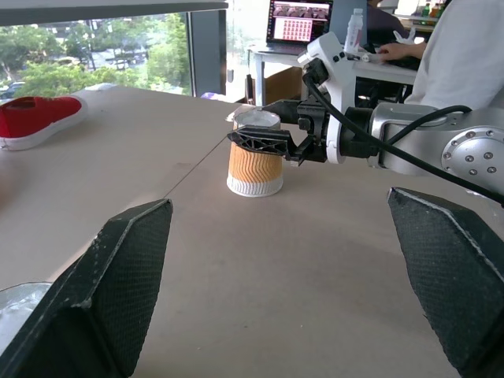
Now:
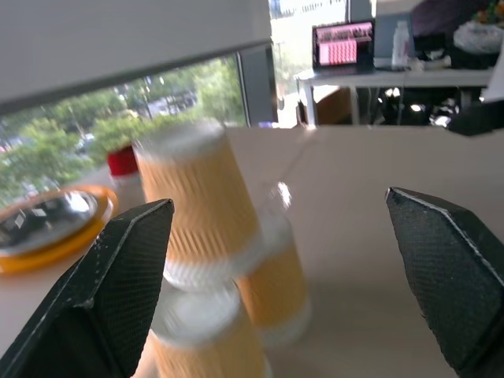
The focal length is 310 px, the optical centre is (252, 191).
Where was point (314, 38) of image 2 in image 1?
[271, 10]
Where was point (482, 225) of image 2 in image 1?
on the gripper
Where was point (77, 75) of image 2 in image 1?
out of view
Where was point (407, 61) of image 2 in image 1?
[358, 50]
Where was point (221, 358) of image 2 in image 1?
out of view
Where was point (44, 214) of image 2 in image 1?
out of view
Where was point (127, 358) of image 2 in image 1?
on the gripper
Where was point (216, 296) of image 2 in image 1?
hidden
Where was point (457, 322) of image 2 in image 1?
on the gripper
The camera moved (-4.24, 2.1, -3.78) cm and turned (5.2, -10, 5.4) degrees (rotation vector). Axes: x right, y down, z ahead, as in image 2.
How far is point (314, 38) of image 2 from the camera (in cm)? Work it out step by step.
Same point in image 1: (271, 10)
Lens distortion: small
With the camera's turn undone = (271, 10) rotated by (-5.2, 10, -5.4) degrees = (309, 39)
Shift in x = 309 - 314 = -5 px, too small to triangulate
Depth ≈ 154.0 cm
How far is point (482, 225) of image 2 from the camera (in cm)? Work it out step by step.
Same point in image 1: it moves with the camera, so can't triangulate
Depth ≈ 6.8 cm
